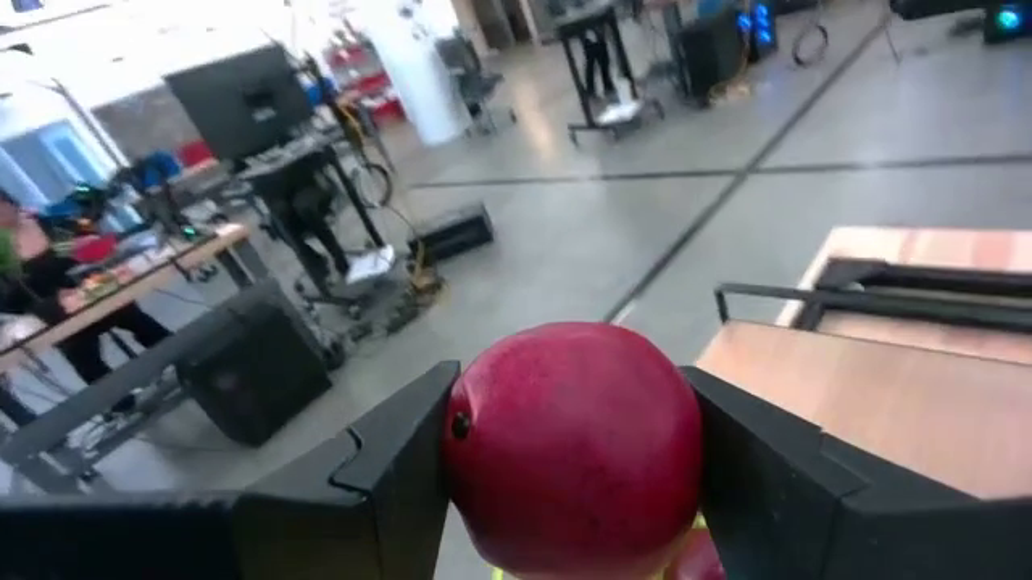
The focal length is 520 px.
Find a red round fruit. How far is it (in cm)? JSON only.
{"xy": [574, 424], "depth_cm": 7.7}
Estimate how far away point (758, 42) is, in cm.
426.4
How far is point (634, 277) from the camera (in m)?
2.45
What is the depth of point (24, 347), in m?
1.99
